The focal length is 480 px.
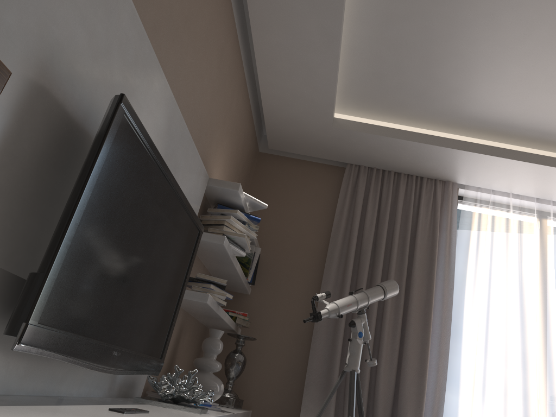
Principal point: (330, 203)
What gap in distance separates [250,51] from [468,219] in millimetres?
2253

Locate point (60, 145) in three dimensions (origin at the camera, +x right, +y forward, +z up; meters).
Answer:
(-0.74, 1.31, 0.16)

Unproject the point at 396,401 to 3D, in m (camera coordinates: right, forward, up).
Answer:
(0.48, 3.49, -1.45)

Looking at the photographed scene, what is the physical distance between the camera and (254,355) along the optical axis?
3665 millimetres

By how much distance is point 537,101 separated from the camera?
3305mm

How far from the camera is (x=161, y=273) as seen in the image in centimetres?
187

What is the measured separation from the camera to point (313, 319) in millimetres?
2834

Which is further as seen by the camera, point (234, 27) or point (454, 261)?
point (454, 261)

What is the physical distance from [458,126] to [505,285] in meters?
1.35

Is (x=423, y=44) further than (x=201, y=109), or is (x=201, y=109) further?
(x=423, y=44)

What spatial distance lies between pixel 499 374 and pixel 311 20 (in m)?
2.89

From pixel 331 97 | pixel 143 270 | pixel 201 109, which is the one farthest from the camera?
pixel 331 97

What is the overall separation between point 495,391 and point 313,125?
2456 millimetres

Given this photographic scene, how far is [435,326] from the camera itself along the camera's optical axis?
3.69 metres

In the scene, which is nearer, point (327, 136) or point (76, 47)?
point (76, 47)

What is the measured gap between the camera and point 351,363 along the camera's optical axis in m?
2.96

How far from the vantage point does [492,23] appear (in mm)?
2752

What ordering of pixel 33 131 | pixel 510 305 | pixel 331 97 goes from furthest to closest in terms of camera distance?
1. pixel 510 305
2. pixel 331 97
3. pixel 33 131

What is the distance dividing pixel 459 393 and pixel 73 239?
10.3 ft

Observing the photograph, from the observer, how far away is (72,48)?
4.20ft

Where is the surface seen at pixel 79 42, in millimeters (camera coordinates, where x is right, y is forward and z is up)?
(-686, 1304, 440)

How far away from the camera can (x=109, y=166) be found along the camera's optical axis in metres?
1.32

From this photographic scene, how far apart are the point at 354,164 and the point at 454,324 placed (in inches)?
62.2
